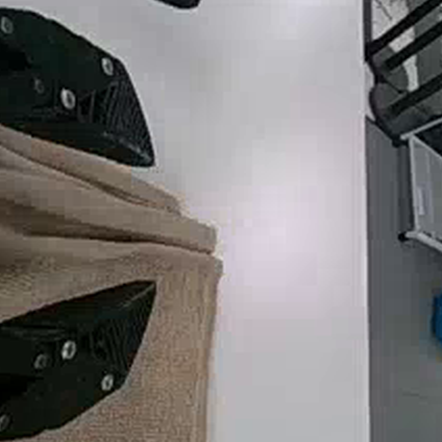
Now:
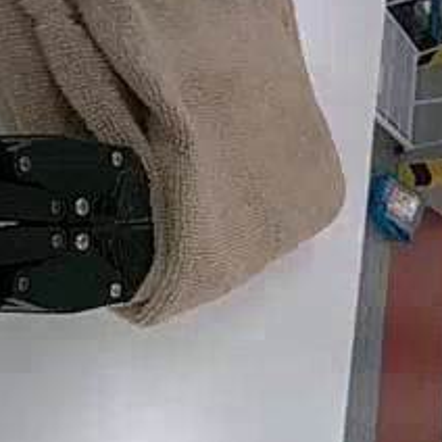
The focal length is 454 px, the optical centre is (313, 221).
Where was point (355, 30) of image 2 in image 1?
[332, 204]
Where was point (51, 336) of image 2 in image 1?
out of view
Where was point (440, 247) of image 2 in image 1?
out of view
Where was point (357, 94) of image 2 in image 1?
[342, 266]
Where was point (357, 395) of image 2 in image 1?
out of view
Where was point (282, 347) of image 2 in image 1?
out of view
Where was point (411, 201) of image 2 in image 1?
out of view
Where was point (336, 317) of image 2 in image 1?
out of view
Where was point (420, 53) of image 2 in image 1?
out of view
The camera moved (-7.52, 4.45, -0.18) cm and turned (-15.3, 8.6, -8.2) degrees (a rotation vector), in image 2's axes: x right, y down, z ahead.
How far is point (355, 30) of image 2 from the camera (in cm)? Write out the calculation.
Match in image 1: (332, 204)
Lens distortion: small
Corrected for the turn = (332, 204) rotated by (15.3, -8.6, 8.2) degrees = (274, 76)
Disparity in x = 274 - 355 = -81 px
Pixels from centre = 274 - 313 = -39 px
Depth = (focal length * move right - pixels from centre * move ahead) / disparity = (454 * (-7.52) - (-39) * (-0.18)) / (-81) = (-3414.08 - 7.02) / (-81) = -3421.1 / (-81) = 42.2 cm
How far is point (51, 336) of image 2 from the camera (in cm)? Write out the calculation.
Match in image 1: out of view, so can't triangulate
Depth: about 19.8 cm
